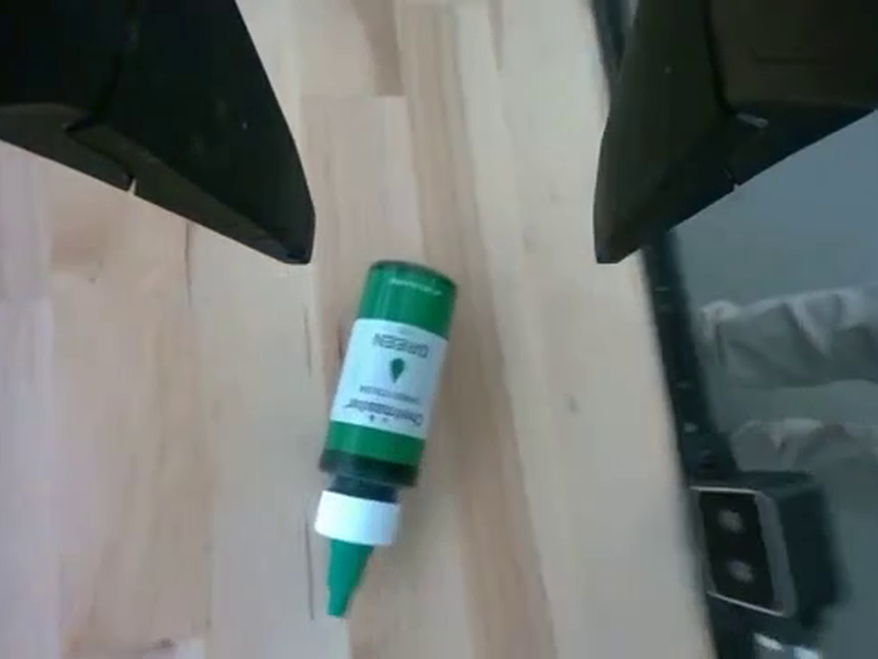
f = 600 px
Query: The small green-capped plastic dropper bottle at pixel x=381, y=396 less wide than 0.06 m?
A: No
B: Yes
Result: B
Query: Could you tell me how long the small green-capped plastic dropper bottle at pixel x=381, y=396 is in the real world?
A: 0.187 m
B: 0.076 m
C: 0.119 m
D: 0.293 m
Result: C
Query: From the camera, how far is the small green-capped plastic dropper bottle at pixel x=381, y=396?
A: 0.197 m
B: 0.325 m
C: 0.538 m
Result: A
